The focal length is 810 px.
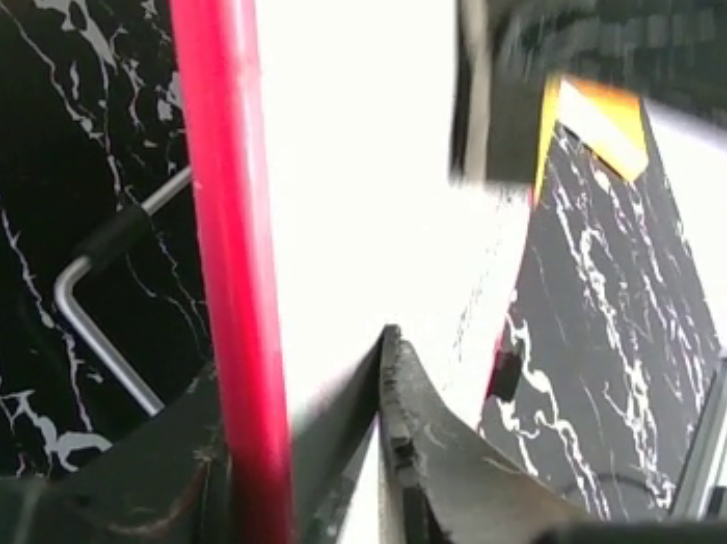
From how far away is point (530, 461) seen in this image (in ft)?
1.450

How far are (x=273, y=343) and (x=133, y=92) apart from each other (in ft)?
0.667

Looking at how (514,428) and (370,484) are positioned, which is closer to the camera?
(370,484)

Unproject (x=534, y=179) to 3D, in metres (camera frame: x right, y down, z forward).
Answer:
(0.038, -0.021, 0.182)

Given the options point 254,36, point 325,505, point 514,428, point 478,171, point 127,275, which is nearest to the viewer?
point 254,36

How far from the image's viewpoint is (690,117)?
16.7cm

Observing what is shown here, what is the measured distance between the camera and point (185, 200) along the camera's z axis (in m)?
0.276

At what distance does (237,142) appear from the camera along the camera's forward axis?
0.242ft

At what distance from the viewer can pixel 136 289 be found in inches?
9.93

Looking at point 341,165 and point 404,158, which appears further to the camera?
point 404,158

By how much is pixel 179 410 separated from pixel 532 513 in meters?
0.049

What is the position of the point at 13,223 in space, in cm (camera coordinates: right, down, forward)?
(-9.8, -1.4, 22.2)

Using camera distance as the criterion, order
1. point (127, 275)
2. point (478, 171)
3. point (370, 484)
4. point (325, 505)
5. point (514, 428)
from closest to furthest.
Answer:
point (325, 505) < point (370, 484) < point (478, 171) < point (127, 275) < point (514, 428)

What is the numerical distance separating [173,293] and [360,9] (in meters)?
0.176

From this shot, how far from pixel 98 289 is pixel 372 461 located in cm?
13.0

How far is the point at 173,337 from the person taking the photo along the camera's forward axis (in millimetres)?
260

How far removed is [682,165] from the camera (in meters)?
0.812

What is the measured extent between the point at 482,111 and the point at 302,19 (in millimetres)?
98

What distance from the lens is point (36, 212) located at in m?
0.229

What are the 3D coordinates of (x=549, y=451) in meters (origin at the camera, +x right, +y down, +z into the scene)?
(0.105, 0.101, 0.464)

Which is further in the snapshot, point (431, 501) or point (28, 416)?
point (28, 416)

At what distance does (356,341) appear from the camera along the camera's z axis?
123 millimetres

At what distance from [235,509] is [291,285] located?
25 millimetres
